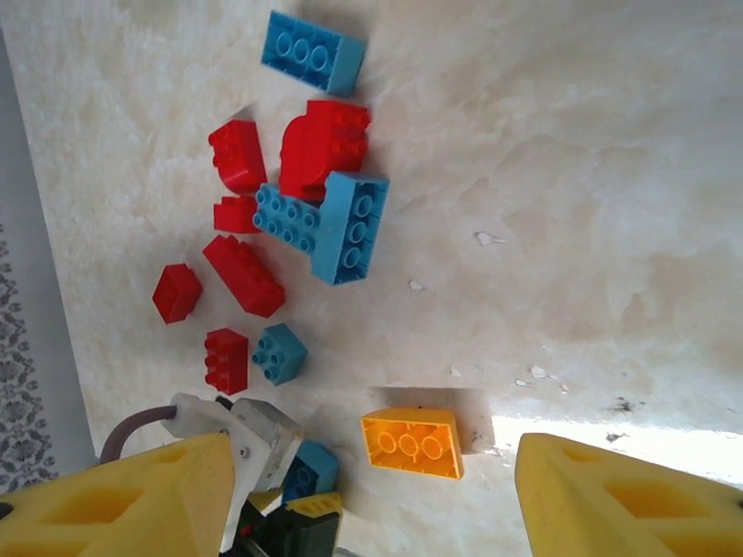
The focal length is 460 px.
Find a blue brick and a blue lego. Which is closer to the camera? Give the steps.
Blue brick: pixel (280, 354), depth ≈ 32.5 cm
Blue lego: pixel (310, 52), depth ≈ 26.4 cm
Comparison: 26.4 < 32.5
Answer: blue lego
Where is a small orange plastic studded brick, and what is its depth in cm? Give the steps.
Position in the image: (409, 440)
Edges: (412, 409), (412, 471)
Apparent size = 471 − 409 = 62 px
Actual size ≈ 3.6 cm
Depth = focal length × actual size / apparent size = 460 × 3.6 / 62 = 26.7 cm
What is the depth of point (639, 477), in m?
0.07
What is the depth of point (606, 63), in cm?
19.0
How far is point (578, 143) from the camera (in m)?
0.20
